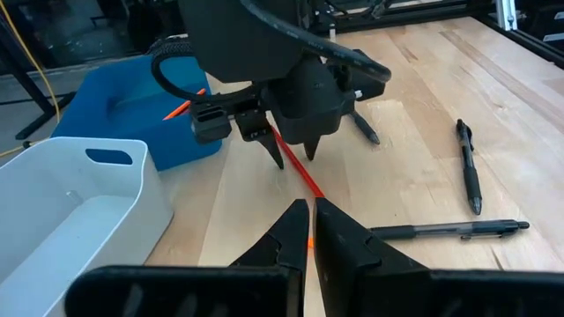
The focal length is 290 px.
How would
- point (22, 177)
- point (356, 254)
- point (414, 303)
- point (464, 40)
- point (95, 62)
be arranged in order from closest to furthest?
point (414, 303), point (356, 254), point (22, 177), point (464, 40), point (95, 62)

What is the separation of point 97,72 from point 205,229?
37.2 cm

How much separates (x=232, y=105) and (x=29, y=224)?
23.4cm

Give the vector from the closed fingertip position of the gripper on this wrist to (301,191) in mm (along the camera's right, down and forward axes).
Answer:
(8, 12, 186)

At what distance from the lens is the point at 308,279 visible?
0.223 m

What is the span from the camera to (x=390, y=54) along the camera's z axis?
1.699ft

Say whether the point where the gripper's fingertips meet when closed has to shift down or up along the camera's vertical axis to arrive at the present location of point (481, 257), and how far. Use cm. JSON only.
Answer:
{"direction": "down", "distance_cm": 5.5}

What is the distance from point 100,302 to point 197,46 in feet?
0.451

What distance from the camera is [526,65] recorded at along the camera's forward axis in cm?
42.4

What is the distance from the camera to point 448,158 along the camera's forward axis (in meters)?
0.303

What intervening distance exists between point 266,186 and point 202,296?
273 mm

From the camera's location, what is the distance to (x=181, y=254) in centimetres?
25.9

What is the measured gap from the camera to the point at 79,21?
9.755 feet

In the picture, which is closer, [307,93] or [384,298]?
[384,298]

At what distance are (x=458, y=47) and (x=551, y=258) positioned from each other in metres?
0.416

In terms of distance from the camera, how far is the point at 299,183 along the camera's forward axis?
305 millimetres

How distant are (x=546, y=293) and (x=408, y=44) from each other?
59.7 cm

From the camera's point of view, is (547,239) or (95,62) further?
(95,62)

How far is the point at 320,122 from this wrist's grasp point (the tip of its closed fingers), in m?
0.111

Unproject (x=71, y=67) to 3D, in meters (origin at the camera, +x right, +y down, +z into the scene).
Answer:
(-2.401, -1.062, 3.185)

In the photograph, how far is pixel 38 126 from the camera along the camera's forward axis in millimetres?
2299

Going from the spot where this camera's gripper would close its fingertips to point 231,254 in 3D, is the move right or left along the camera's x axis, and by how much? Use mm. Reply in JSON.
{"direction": "left", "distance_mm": 57}

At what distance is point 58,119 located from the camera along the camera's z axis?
233.8 centimetres

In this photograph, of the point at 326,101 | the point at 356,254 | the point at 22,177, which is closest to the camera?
the point at 356,254

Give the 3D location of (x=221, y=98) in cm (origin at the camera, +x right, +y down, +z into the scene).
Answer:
(-5.7, -5.8, 26.0)

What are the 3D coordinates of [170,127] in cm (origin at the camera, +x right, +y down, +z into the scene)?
(-12.8, -3.8, 31.9)
